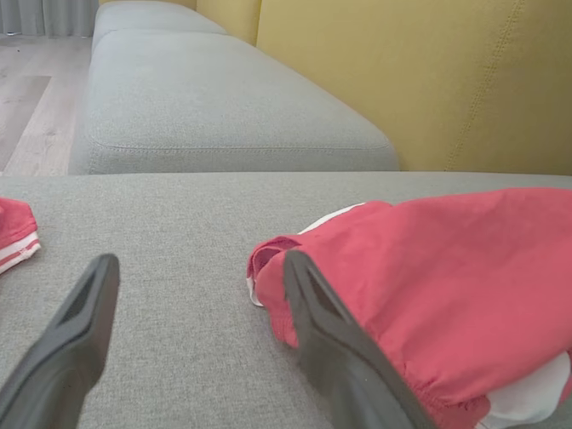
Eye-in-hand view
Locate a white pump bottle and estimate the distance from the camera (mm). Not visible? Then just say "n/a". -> n/a
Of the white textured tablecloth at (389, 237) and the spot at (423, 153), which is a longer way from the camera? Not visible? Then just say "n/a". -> n/a
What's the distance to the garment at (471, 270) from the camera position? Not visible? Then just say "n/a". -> Looks like 242 mm.
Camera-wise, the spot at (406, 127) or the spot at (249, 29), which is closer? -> The spot at (406, 127) is closer to the camera.
